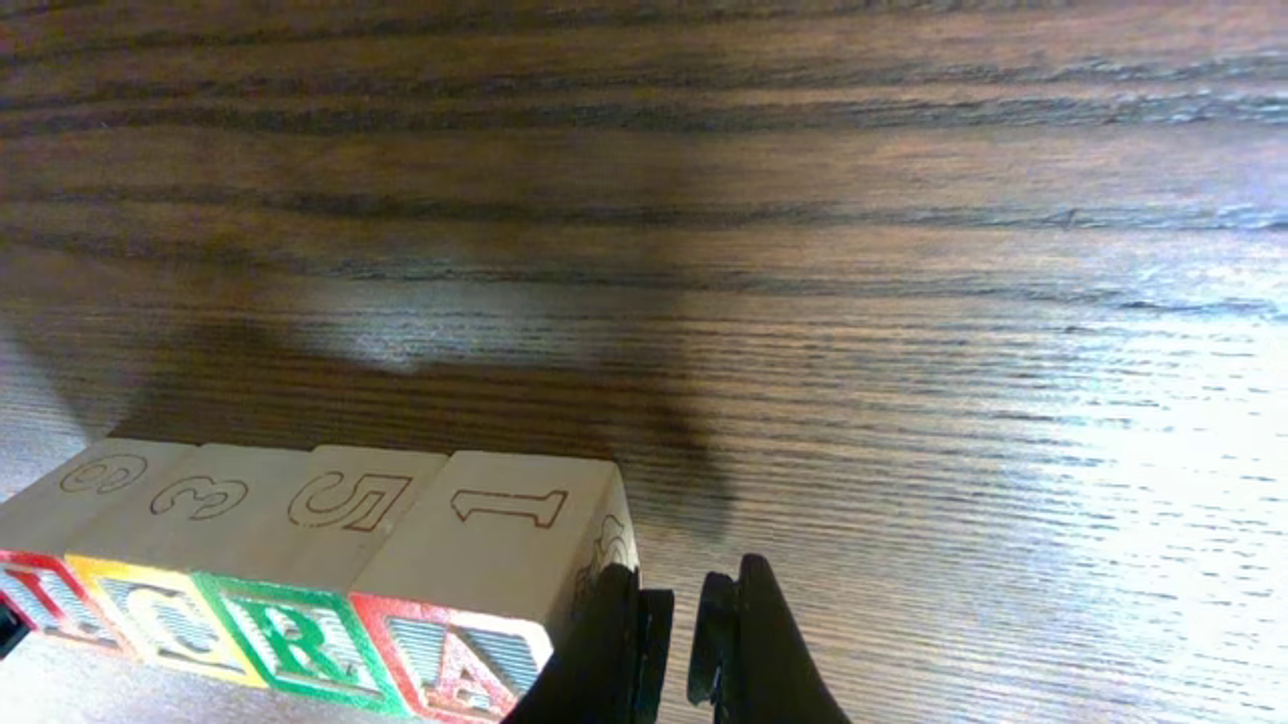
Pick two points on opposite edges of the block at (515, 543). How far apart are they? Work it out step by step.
Real size ≈ 4.3 cm
Opposite edges: (394, 681), (589, 461)
Size in the image = √((589 - 394)² + (681 - 461)²) = 294 px
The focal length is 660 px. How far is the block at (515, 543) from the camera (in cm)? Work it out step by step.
Depth = focal length · real size / size in the image = 660 · 4.3 / 294 = 9.7 cm
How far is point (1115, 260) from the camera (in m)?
0.068
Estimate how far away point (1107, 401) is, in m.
0.076
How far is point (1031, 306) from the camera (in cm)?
7.3
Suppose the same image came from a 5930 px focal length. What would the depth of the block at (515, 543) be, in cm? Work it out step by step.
Depth = focal length · real size / size in the image = 5930 · 4.3 / 294 = 86.7 cm
